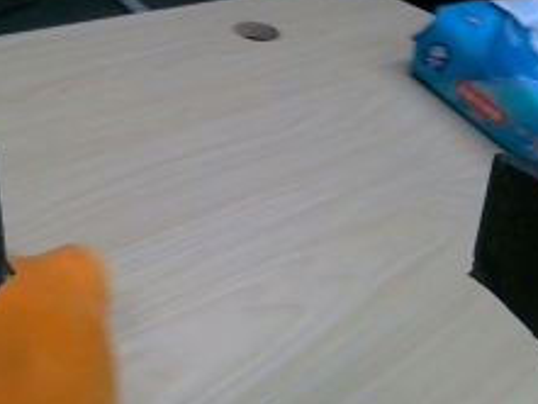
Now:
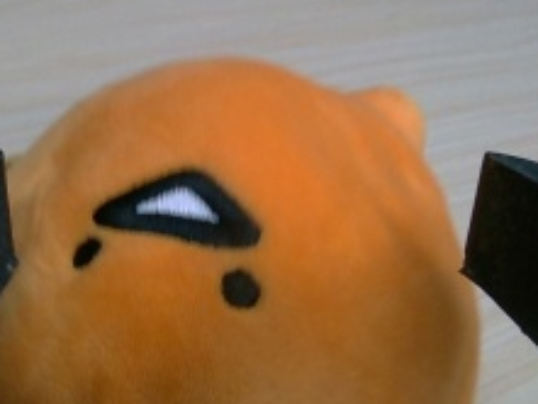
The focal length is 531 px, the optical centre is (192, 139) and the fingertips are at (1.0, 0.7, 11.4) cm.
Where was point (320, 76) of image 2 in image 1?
[105, 186]
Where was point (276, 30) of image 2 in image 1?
[70, 142]
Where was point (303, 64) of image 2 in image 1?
[93, 174]
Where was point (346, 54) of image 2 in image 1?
[135, 158]
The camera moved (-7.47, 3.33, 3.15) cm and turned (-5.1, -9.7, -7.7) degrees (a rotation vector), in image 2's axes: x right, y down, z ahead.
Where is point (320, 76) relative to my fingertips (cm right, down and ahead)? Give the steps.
Same point in image 1: (105, 186)
Lens distortion: small
Corrected for the turn = (105, 186) rotated by (5.1, 9.7, 7.7) degrees = (193, 132)
Parallax in x = 193 - 320 = -127 px
Pixels from centre = 193 - 192 = 1 px
Depth = (focal length · move right - pixels from centre · move ahead) / parallax = (531 · (-7.47) - 1 · 3.15) / (-127) = (-3966.57 - 3.15) / (-127) = -3969.72 / (-127) = 31.3 cm
Right of the camera = (x - centre x) · depth / focal length = (320 - 192) · 31.3 / 531 = 7.5 cm
Down from the camera = (y - centre y) · depth / focal length = (76 - 139) · 31.3 / 531 = -3.7 cm
From the fingertips = (right, down, depth) - fingertips = (7.5, -3.7, 31.3) - (1.0, 0.7, 11.4) = (6.5, -4.4, 19.9) cm
Between the fingers? no
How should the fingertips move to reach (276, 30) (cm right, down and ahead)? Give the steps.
Same point in image 1: (70, 142)
Lens distortion: small
Corrected for the turn = (70, 142) rotated by (5.1, 9.7, 7.7) degrees = (165, 85)
Parallax in x = 165 - 276 = -111 px
Pixels from centre = 165 - 192 = -27 px
Depth = (focal length · move right - pixels from centre · move ahead) / parallax = (531 · (-7.47) - (-27) · 3.15) / (-111) = (-3966.57 - (-85.05)) / (-111) = -3881.52 / (-111) = 35.0 cm
Right of the camera = (x - centre x) · depth / focal length = (276 - 192) · 35.0 / 531 = 5.5 cm
Down from the camera = (y - centre y) · depth / focal length = (30 - 139) · 35.0 / 531 = -7.2 cm
From the fingertips = (right, down, depth) - fingertips = (5.5, -7.2, 35.0) - (1.0, 0.7, 11.4) = (4.5, -7.9, 23.6) cm
Between the fingers? no
